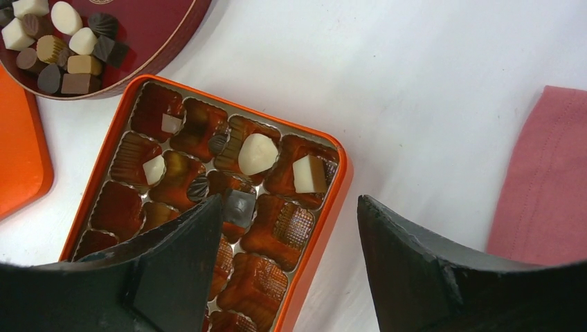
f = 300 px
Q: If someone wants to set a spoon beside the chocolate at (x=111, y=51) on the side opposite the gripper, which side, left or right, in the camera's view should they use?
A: left
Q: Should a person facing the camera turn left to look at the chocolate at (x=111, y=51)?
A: no
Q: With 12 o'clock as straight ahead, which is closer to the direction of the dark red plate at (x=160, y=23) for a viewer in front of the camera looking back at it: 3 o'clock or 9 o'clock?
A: 3 o'clock
